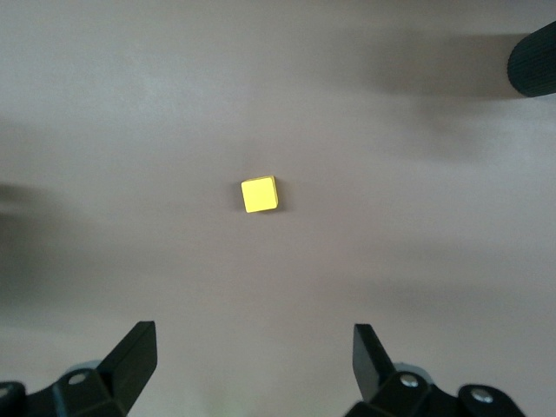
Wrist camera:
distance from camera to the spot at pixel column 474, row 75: 20.8 inches.
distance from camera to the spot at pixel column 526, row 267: 22.7 inches.
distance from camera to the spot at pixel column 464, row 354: 24.0 inches.
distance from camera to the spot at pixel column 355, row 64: 21.1 inches.
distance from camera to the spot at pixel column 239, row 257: 23.7 inches.
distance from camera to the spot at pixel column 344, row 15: 20.6 inches.
